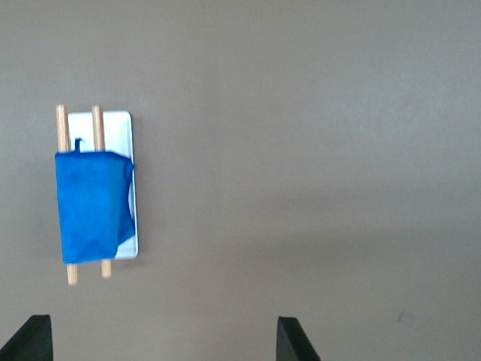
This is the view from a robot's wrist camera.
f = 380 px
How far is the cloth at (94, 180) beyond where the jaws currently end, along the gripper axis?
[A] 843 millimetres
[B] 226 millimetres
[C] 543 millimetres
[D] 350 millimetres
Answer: D
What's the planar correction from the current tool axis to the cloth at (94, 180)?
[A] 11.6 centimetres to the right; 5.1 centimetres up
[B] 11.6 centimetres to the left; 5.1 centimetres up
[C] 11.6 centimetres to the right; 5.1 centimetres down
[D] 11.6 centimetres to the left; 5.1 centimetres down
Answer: B
